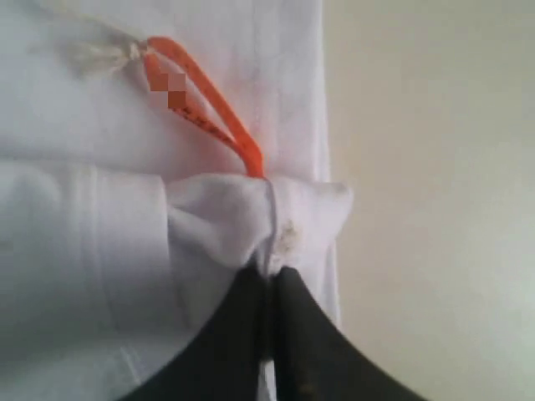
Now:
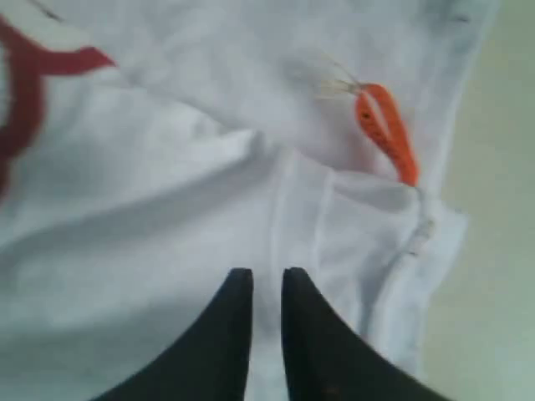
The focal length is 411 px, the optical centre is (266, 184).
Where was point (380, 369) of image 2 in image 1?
on the gripper
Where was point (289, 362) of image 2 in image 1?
on the gripper
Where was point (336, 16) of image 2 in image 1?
out of view
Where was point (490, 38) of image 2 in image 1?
out of view
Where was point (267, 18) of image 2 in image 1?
out of view
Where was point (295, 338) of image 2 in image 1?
on the gripper
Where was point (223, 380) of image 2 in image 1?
on the gripper
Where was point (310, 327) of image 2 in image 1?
on the gripper
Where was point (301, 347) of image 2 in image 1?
on the gripper
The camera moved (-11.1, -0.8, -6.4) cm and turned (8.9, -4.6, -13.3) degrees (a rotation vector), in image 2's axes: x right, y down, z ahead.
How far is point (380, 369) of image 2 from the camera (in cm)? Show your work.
In image 1: it moves with the camera, so can't triangulate
Estimated depth ≈ 7.0 cm
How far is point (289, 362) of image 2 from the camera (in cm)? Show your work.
In image 1: it moves with the camera, so can't triangulate
Estimated depth ≈ 10.0 cm
